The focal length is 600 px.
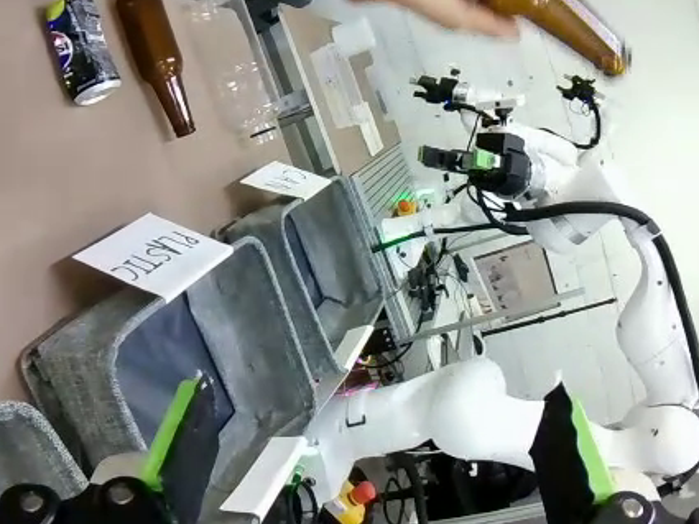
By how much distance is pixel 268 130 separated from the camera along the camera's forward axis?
988 mm

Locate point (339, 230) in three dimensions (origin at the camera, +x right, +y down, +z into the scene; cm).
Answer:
(-1.6, -5.1, 97.0)

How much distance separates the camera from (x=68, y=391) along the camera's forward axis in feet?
1.31

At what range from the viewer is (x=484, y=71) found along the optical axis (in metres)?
3.28

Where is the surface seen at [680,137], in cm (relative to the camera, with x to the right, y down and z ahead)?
(188.2, -70.2, 298.9)

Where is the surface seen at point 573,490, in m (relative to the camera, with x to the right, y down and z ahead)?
(0.045, 0.046, 0.108)

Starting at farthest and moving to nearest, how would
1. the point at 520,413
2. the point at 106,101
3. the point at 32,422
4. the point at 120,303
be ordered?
the point at 520,413 → the point at 106,101 → the point at 120,303 → the point at 32,422

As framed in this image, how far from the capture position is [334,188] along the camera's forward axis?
94.6cm

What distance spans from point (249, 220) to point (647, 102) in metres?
3.01

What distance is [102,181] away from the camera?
560 mm

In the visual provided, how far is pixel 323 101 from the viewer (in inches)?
73.01

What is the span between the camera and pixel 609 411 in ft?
11.19

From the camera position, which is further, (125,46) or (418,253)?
(418,253)

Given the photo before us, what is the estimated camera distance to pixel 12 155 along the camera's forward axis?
0.45 m

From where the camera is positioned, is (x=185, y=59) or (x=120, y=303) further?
(x=185, y=59)

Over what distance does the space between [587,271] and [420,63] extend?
5.079ft

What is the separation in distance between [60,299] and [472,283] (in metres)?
2.44

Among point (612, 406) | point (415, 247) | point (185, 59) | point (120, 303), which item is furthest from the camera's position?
point (612, 406)

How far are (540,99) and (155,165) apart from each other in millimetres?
3019

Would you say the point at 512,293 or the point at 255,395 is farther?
the point at 512,293

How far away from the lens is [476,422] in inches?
33.74

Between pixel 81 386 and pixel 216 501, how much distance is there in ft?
0.69

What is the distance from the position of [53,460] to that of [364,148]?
6.175 ft
